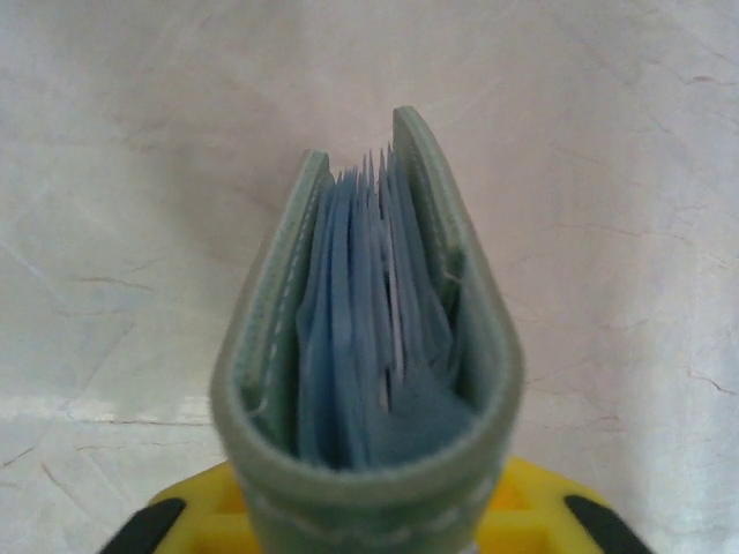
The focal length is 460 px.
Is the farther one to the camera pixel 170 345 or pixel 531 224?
pixel 531 224

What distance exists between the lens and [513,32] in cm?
14.7

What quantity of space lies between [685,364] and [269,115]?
216 millimetres

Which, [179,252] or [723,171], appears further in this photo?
[723,171]

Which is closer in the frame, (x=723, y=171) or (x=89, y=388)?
(x=89, y=388)

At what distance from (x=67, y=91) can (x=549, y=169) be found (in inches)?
5.78

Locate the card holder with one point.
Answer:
(370,463)

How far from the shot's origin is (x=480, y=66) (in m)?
0.14

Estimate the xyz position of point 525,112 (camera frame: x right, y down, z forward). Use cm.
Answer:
(5.5, -5.7, 15.4)

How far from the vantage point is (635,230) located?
0.18 m

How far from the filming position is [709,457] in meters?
0.23

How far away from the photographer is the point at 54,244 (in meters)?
0.11

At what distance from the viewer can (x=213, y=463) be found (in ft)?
0.44

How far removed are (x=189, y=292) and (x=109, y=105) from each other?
50 mm

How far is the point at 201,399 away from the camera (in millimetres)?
129

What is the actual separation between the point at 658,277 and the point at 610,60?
0.305ft

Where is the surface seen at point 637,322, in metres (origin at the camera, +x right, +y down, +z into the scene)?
(0.118, 0.019, 0.194)

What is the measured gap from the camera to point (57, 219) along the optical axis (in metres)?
0.11
